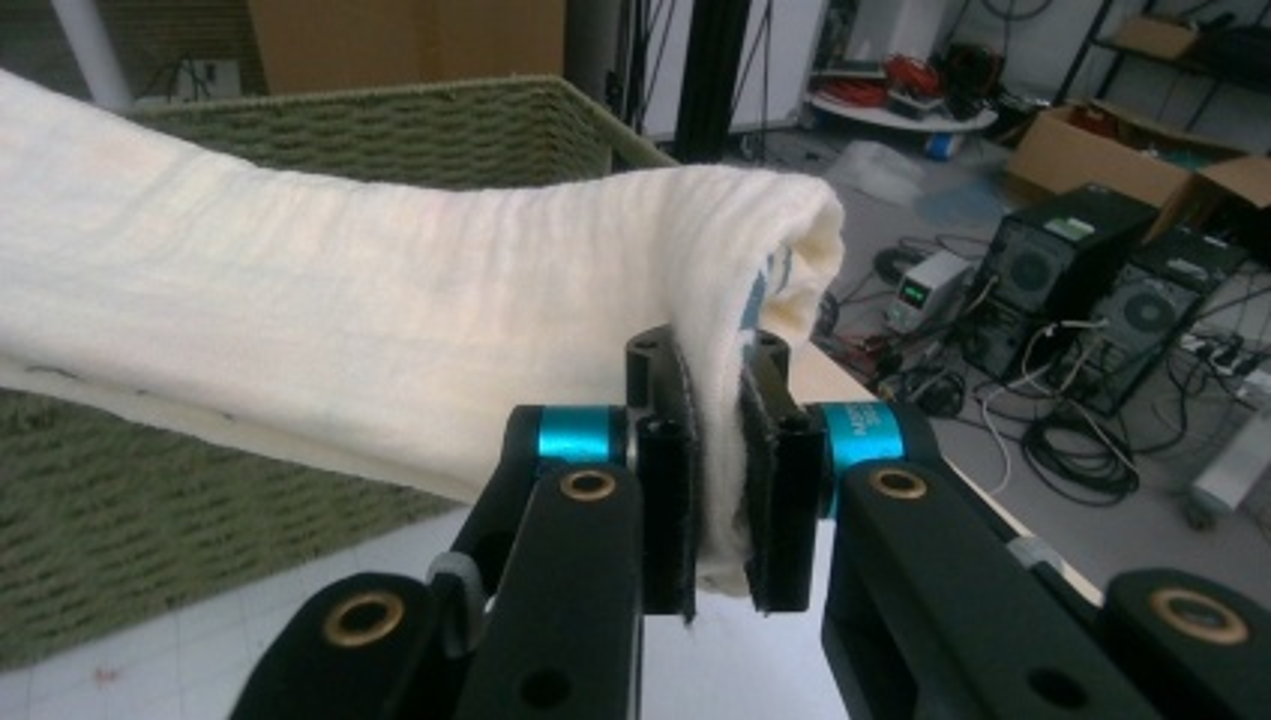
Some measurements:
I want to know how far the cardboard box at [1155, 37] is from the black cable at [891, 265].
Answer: 55.6 in
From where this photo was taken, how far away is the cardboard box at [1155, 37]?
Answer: 87.9 in
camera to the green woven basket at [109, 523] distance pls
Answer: 9.3 in
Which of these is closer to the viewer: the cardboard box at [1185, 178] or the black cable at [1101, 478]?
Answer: The black cable
